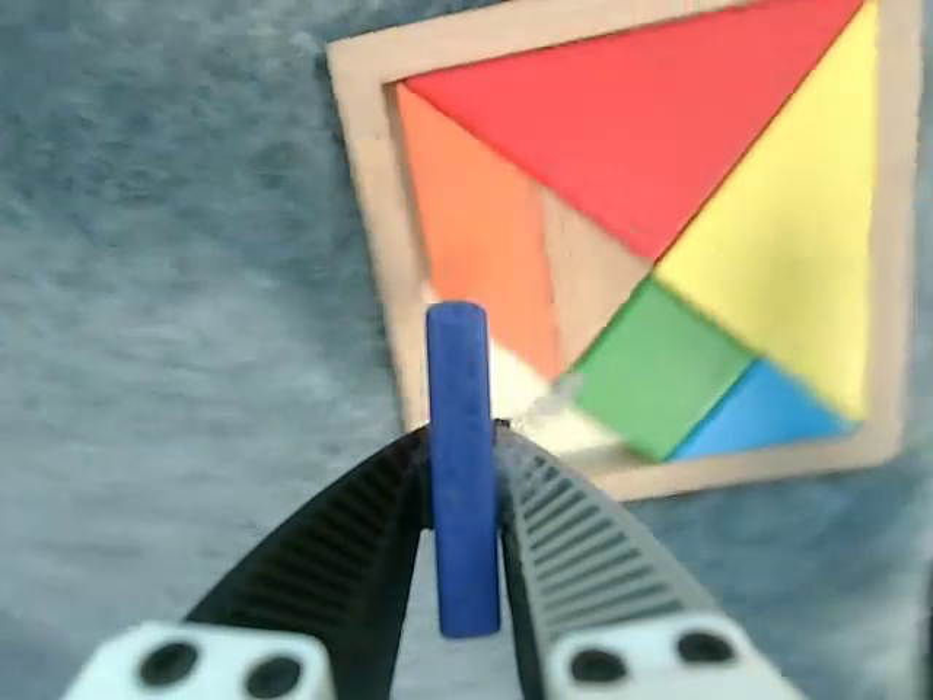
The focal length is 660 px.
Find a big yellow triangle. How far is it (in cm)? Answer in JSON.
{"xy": [793, 248], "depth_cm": 14.8}
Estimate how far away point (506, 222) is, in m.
0.148
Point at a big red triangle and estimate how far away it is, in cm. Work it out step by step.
Pixel: (658, 115)
Endpoints: (631, 32), (676, 237)
Apparent size = √((676 − 631)² + (237 − 32)²) = 210 px
Physical size ≈ 4.3 cm
Depth = focal length × physical size / apparent size = 660 × 4.3 / 210 = 13.5 cm
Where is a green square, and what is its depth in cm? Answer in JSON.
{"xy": [658, 372], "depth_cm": 15.7}
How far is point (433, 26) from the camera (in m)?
0.135
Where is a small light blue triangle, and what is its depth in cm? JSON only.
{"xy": [766, 414], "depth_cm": 16.1}
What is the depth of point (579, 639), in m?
0.076
